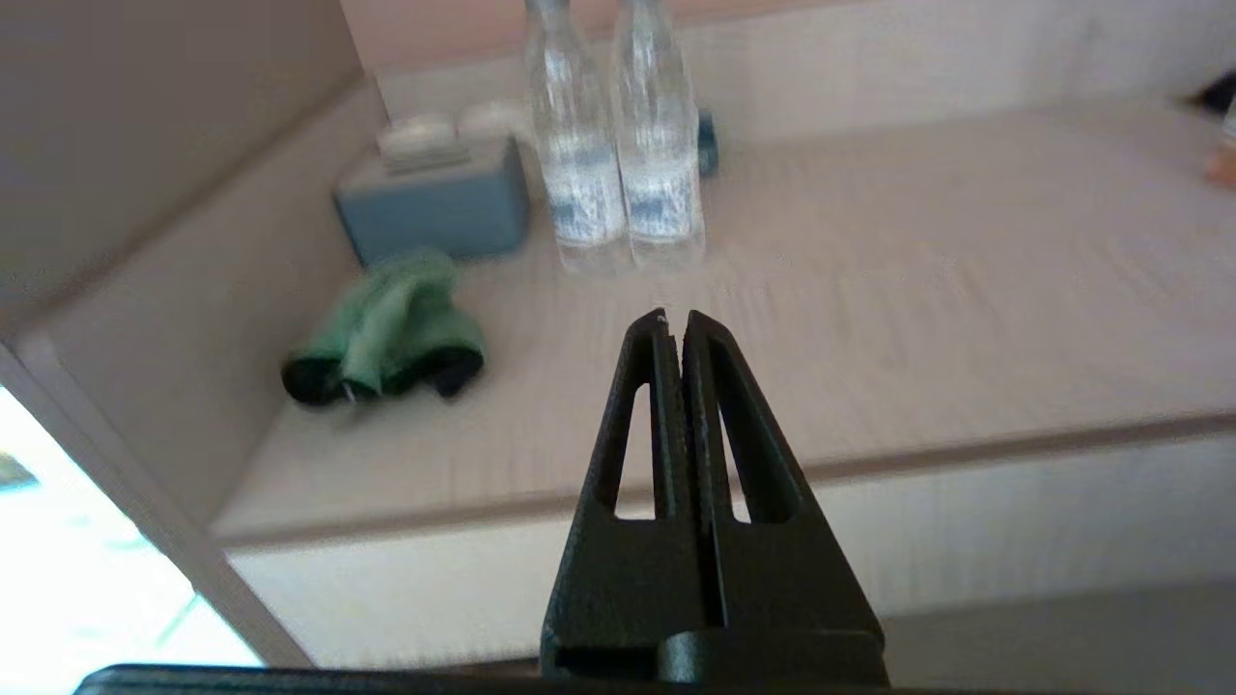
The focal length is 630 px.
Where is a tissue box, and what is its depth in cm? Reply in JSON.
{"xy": [444, 201], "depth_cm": 57.8}
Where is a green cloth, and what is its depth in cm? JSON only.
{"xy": [397, 341], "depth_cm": 44.1}
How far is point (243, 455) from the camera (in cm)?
41.5
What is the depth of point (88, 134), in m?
0.350
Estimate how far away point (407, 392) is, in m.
0.452
